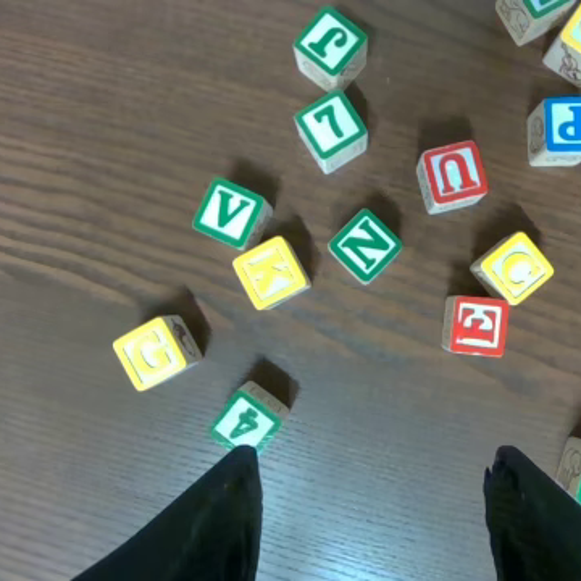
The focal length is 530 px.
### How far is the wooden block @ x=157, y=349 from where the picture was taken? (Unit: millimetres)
274 millimeters

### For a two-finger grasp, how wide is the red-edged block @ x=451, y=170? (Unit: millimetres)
34 millimeters

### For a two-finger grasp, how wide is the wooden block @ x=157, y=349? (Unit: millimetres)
37 millimeters

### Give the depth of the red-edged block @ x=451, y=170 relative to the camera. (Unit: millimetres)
281 millimeters

